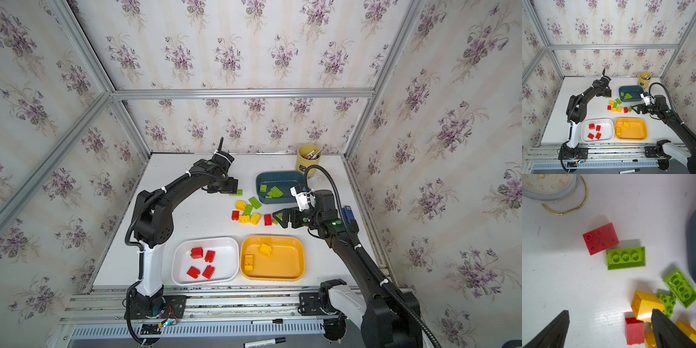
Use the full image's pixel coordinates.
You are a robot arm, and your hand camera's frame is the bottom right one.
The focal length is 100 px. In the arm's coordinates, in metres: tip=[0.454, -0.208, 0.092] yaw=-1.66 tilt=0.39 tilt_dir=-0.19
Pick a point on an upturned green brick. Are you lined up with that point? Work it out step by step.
Upturned green brick: pixel (625, 258)
Spot straight below the gripper: (608, 286)
Offset right in the image ≈ 0.029 m
Offset up in the image ≈ 0.048 m
Image right, in the arm's axes = (cos(yaw), sin(yaw)) = (cos(-1.66), sin(-1.66)) = (-0.089, -0.996)
Image up, in the arm's axes = (-sin(yaw), cos(yaw)) = (0.996, -0.089)
Move = offset right × image right + offset up × image up = 0.029 × (-0.089, -0.996) + 0.048 × (0.996, -0.089) = (0.045, -0.033) m
Target = tip + move = (0.454, -0.208) + (0.045, -0.033) = (0.499, -0.241) m
Length of the move = √(0.045² + (-0.033)²) = 0.056 m
Lined up (within 0.02 m)? 0.056 ≥ 0.02, so no
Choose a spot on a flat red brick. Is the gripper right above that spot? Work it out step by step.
Flat red brick: pixel (601, 238)
Spot straight below the gripper: (608, 286)
Offset right in the image ≈ -0.012 m
Offset up in the image ≈ 0.075 m
Image right, in the arm's axes = (cos(yaw), sin(yaw)) = (cos(-1.66), sin(-1.66)) = (-0.089, -0.996)
Image up, in the arm's axes = (-sin(yaw), cos(yaw)) = (0.996, -0.089)
Move = offset right × image right + offset up × image up = -0.012 × (-0.089, -0.996) + 0.075 × (0.996, -0.089) = (0.076, 0.005) m
Target = tip + move = (0.454, -0.208) + (0.076, 0.005) = (0.530, -0.203) m
Length of the move = √(0.076² + 0.005²) = 0.076 m
Lined up (within 0.02 m)? 0.076 ≥ 0.02, so no
